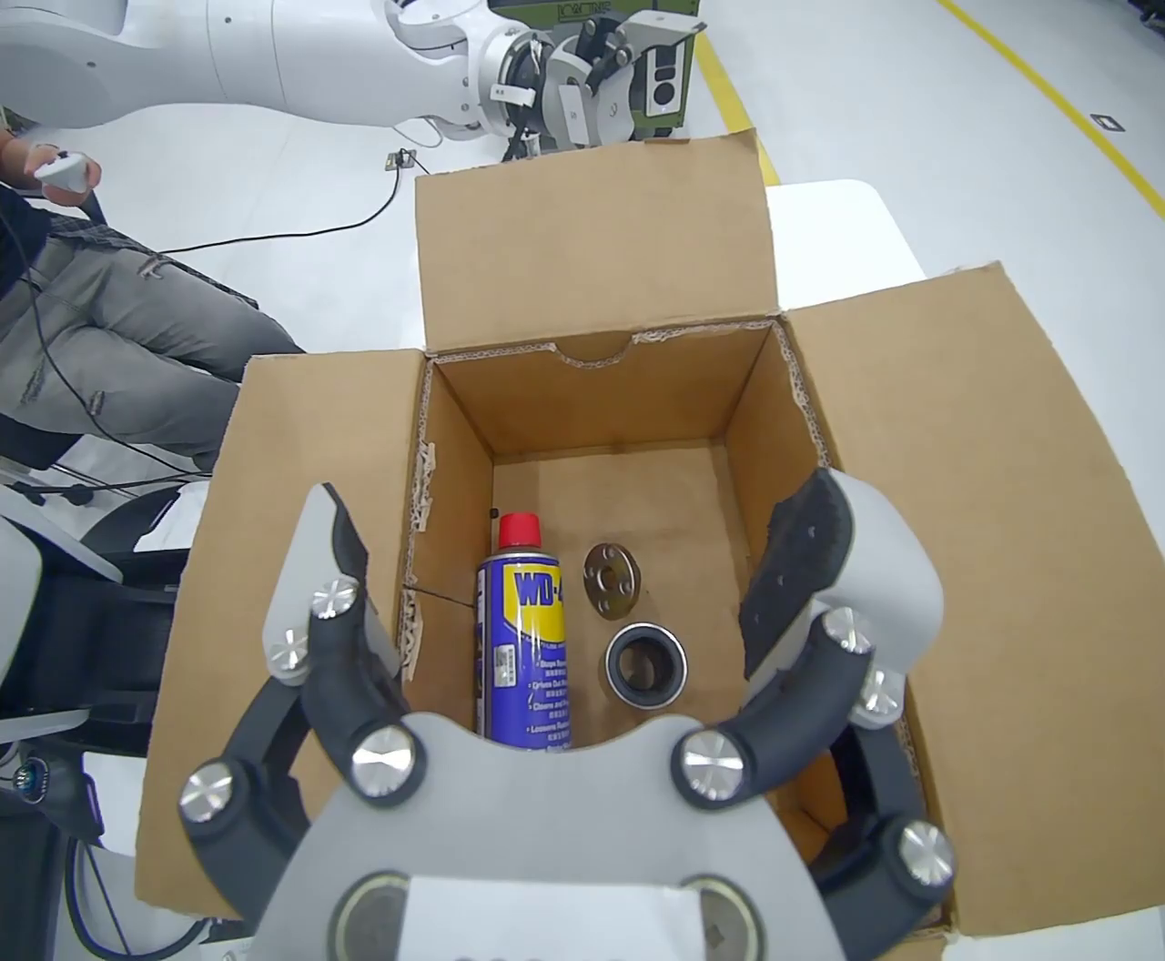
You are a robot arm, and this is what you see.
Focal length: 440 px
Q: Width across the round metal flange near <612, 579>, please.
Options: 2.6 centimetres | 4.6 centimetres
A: 4.6 centimetres
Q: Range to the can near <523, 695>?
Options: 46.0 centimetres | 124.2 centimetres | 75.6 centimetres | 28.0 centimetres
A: 28.0 centimetres
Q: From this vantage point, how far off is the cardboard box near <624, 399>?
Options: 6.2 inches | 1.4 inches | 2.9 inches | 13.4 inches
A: 13.4 inches
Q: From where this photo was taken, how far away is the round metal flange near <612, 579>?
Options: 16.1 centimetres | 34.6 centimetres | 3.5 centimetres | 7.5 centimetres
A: 34.6 centimetres
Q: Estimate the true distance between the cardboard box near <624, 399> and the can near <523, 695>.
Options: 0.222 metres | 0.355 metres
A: 0.222 metres
